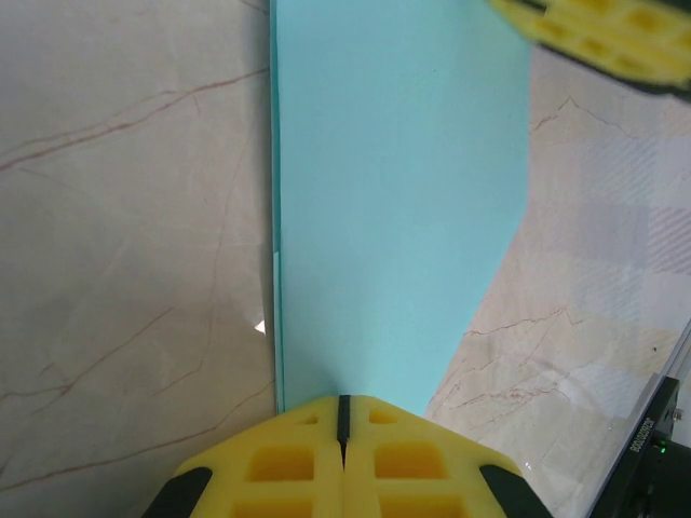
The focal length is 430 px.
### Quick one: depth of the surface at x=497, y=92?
0.119m from the camera.

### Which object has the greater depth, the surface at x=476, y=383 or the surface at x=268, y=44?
That's the surface at x=476, y=383.

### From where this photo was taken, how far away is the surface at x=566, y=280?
About 0.179m from the camera.

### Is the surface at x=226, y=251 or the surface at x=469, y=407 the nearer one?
the surface at x=226, y=251

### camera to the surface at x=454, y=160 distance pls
Somewhere near 0.110m.

